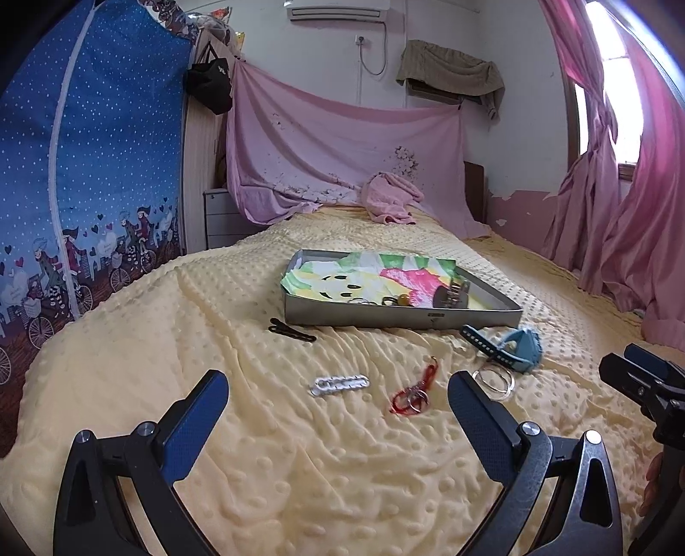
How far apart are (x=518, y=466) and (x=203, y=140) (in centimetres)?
168.4

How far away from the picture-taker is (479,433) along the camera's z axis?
0.074 m

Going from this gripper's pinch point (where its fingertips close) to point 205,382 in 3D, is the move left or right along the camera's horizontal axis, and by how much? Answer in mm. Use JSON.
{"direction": "left", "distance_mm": 53}

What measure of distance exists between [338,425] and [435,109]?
2.098m

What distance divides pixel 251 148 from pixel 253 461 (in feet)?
5.430

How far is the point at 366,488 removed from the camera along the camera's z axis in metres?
0.140

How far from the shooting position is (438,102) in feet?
4.826

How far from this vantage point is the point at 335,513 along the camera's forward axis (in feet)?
0.406

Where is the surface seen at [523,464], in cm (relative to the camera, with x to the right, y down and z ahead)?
(4.9, 4.4, 4.6)

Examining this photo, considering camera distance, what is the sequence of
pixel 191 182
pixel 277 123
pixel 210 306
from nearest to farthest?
pixel 210 306 < pixel 191 182 < pixel 277 123

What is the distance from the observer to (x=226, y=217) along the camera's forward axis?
1.380m

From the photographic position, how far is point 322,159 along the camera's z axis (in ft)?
4.904

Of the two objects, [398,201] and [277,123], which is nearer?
[398,201]

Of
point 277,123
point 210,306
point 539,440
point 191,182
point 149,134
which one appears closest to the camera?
point 539,440

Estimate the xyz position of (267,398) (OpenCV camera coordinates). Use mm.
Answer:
(-56, 80, 195)

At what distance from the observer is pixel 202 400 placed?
3.27 inches

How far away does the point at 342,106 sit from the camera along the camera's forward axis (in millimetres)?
1477

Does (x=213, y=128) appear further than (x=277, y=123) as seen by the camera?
No

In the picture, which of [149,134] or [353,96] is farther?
[353,96]

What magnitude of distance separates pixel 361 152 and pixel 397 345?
64.96 inches

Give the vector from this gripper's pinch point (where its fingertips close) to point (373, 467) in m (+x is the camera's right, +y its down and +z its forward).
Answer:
(0.024, 0.083, 0.025)

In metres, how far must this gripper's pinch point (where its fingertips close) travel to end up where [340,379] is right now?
0.103

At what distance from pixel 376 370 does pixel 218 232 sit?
1461 mm

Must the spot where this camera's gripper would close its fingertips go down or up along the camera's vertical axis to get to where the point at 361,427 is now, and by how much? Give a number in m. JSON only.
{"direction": "down", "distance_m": 0.067}

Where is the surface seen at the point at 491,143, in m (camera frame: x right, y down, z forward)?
(1.176, -1.188, 1.515)

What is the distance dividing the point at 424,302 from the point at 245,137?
5.083 ft

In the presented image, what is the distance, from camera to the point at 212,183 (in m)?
1.382
